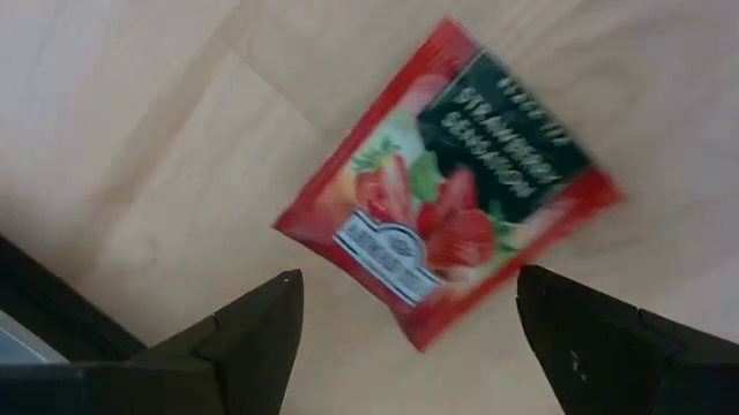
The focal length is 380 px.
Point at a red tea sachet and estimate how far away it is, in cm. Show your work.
Location: (445, 197)
Edge pixels: (374, 293), (539, 100)
Apparent size = sqrt((539 - 374)**2 + (293 - 100)**2) = 254 px
Actual size ~ 7.5 cm
Depth = focal length * actual size / apparent size = 380 * 7.5 / 254 = 11.2 cm
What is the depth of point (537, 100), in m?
0.097
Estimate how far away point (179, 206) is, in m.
0.127
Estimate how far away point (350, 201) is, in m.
0.114
